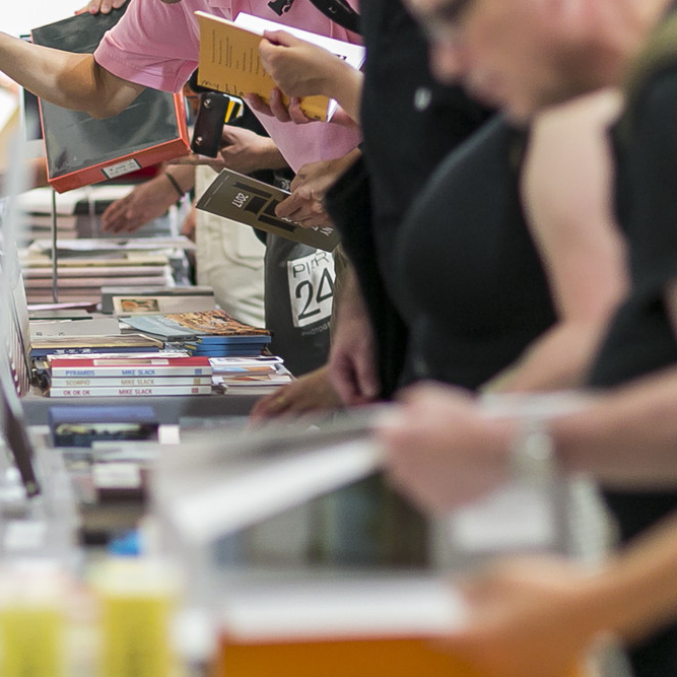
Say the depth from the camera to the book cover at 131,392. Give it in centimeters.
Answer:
about 365.9 cm
